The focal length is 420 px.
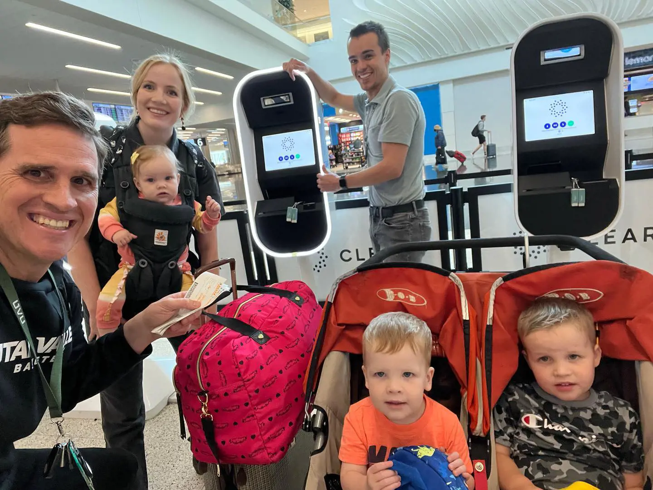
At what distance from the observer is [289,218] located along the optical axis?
2.67 m

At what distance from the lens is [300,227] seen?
2.80 metres

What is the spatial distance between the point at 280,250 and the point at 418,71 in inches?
464

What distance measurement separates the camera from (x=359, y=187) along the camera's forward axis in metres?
2.26

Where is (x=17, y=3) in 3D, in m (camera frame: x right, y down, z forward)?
(-4.03, -3.15, 5.44)

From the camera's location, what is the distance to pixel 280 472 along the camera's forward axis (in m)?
1.54

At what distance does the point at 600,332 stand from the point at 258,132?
2.25 m

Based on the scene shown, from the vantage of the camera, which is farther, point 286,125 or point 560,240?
point 286,125

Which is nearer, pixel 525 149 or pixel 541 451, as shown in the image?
pixel 541 451

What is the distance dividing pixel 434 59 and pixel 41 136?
13.4 metres

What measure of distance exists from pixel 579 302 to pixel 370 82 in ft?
4.92

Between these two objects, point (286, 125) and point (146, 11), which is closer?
point (286, 125)

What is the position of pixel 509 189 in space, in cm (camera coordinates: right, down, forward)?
(131, -40, 298)

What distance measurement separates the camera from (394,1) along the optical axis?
1167 centimetres

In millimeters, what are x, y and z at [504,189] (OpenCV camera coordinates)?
(1281, -396, 2990)

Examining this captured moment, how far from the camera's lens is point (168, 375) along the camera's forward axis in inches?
107

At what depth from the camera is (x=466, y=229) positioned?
339cm

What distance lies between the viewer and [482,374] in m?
1.24

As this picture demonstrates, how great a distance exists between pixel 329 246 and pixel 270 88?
53.8 inches

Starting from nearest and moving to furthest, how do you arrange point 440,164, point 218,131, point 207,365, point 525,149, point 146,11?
point 207,365
point 525,149
point 146,11
point 440,164
point 218,131

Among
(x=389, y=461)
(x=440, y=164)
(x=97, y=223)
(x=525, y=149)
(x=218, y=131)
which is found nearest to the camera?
(x=389, y=461)

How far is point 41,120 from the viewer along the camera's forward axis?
3.25ft

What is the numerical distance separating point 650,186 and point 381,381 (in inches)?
103
